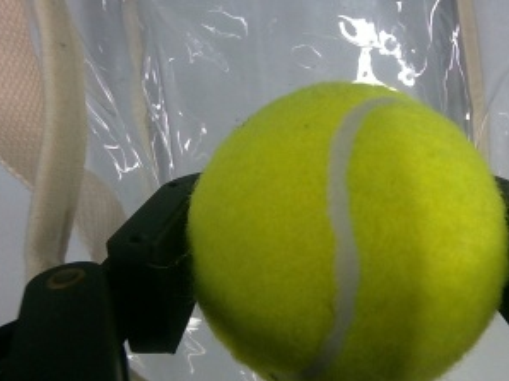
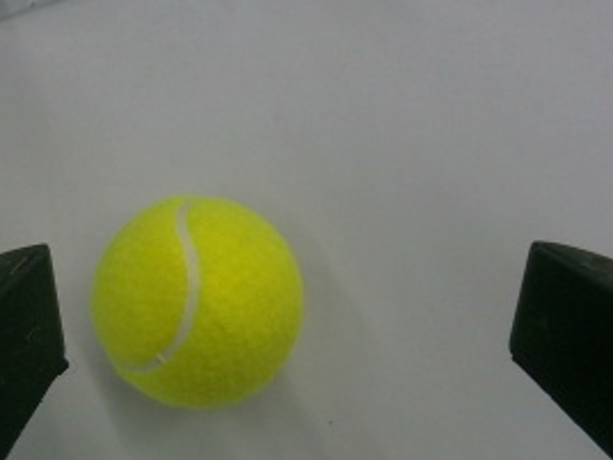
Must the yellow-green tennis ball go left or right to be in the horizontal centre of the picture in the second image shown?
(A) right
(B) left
A

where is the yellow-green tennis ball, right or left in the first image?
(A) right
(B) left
A

